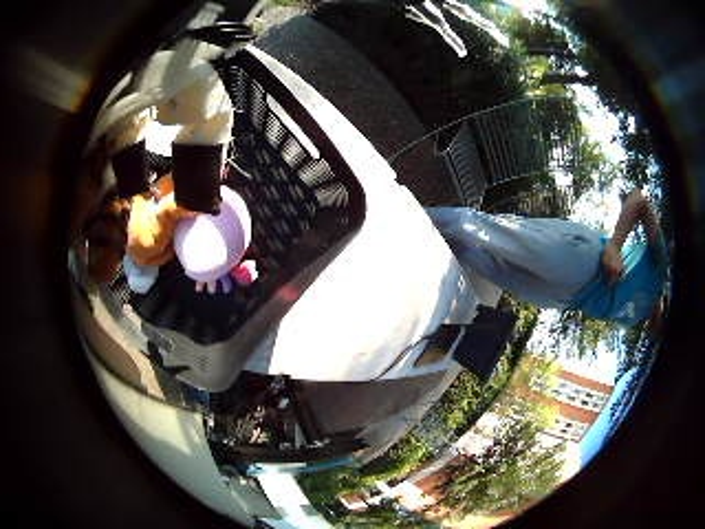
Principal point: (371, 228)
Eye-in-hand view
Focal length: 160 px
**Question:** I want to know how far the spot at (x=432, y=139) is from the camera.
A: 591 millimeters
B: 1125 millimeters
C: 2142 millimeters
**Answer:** B

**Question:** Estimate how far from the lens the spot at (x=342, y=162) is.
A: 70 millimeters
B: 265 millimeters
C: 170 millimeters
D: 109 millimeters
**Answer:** C

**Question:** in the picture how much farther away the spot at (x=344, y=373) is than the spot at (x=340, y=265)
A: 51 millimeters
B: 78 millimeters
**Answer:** B

